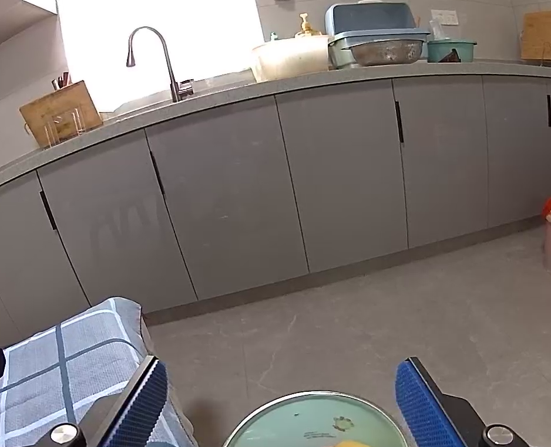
I'd like the distance from the camera to the pale green basin @ (279, 428). Use a full sentence. From where the picture was taken, the pale green basin @ (279, 428) is about 16.4 inches away.
Along the viewing direction, how far away is the spot at (503, 37)? Use a full sentence. In this image, the depth of the spot at (503, 37) is roughly 64.6 inches.
Can you tell how far the spot at (107, 181) is from the camera? Use a full sentence. The camera depth at the spot at (107, 181) is 44.1 inches.
Please report how much more distance separates the camera from the spot at (335, 172) than from the spot at (78, 378). Use a full sentence. The additional distance from the camera to the spot at (335, 172), beyond the spot at (78, 378), is 33.3 inches.
how far between the spot at (107, 181) and the pale green basin @ (279, 428)
Use a full sentence. Measured point to point, the spot at (107, 181) and the pale green basin @ (279, 428) are 39.0 inches apart.
Which is the far one, the spot at (182, 64) or the spot at (388, 134)? Use a full sentence. Seen from the camera, of the spot at (182, 64) and the spot at (388, 134) the further one is the spot at (182, 64).
Quick one: depth of the spot at (450, 113)? Use a full sentence. The estimated depth of the spot at (450, 113) from the camera is 47.0 inches.
